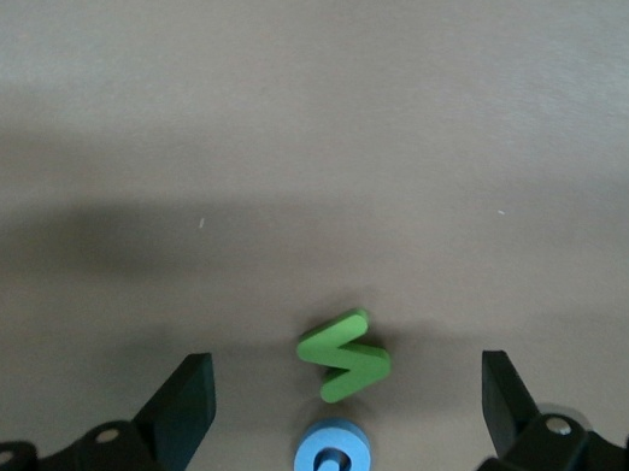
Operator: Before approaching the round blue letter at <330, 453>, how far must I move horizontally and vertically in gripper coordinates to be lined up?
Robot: 0.4 inches to the left and 2.3 inches down
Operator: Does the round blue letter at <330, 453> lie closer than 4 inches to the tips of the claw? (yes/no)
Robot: Yes
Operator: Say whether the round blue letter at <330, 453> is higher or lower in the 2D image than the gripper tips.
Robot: Lower
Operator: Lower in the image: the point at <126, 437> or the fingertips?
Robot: The point at <126, 437>
